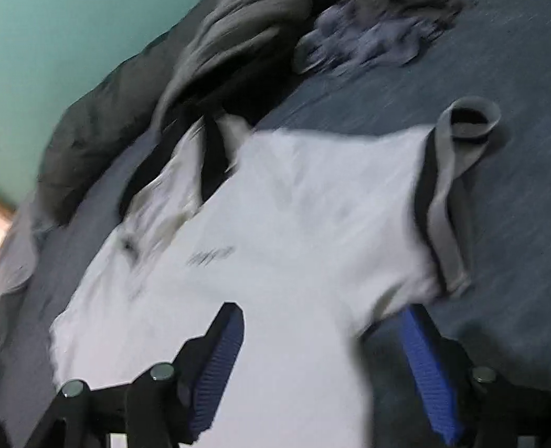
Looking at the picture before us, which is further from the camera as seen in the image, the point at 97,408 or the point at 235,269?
the point at 235,269

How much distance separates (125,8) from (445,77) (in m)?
1.061

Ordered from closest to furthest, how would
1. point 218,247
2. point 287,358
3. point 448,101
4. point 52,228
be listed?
point 287,358
point 448,101
point 218,247
point 52,228

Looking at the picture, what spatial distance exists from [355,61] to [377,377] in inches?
13.42

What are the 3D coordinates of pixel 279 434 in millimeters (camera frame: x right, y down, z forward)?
(-2, 126, 166)

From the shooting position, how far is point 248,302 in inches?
9.13

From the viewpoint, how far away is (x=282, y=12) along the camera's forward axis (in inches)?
16.73

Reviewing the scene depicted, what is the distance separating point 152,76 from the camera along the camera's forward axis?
2.388 ft

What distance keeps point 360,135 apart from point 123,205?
379 millimetres

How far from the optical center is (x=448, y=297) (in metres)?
0.157

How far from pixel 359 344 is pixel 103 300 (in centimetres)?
36.5

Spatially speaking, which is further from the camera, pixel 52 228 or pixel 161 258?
pixel 52 228

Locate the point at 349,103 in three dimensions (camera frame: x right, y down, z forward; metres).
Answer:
(0.074, -0.126, 0.314)

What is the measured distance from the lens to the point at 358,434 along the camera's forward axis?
14.3 cm

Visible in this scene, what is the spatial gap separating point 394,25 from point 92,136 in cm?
85.1

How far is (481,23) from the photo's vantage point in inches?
10.14

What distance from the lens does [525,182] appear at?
0.154 metres

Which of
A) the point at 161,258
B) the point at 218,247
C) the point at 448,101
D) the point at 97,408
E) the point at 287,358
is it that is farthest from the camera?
the point at 161,258

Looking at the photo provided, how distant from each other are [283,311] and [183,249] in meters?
0.162

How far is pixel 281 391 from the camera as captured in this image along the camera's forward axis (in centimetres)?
18.1

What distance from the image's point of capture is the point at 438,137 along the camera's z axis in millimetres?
174

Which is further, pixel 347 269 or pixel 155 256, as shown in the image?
pixel 155 256

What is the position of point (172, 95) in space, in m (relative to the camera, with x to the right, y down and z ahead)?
(-0.162, -0.193, 0.447)
